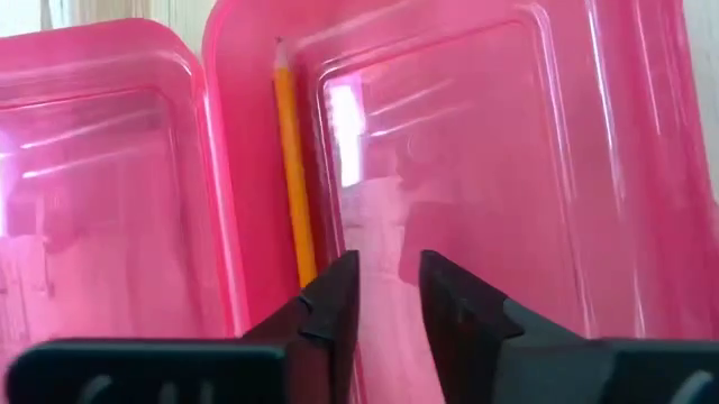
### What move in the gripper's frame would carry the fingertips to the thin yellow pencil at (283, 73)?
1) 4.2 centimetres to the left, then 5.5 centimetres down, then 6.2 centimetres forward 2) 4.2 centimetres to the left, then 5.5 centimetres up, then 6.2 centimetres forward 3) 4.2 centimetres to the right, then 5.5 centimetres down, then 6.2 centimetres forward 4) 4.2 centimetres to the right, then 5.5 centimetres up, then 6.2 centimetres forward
2) 4.2 centimetres to the left, then 5.5 centimetres up, then 6.2 centimetres forward

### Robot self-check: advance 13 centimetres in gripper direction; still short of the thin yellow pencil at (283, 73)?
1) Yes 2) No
2) No

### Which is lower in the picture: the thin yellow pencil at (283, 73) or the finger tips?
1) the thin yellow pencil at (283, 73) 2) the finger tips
2) the finger tips

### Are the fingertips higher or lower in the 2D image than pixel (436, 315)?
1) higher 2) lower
1) higher

